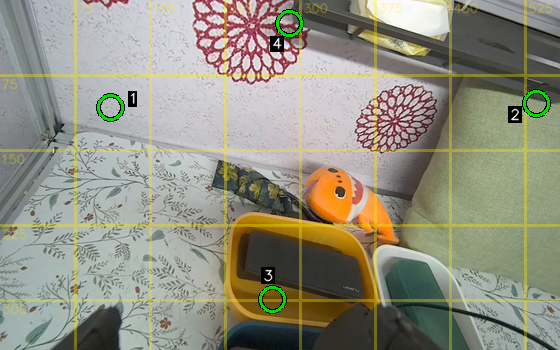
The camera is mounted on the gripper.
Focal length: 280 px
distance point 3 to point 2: 53.3 centimeters.
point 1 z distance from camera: 55.3 centimeters.
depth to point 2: 50.3 centimeters.
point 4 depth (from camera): 47.8 centimeters.
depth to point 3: 45.0 centimeters.
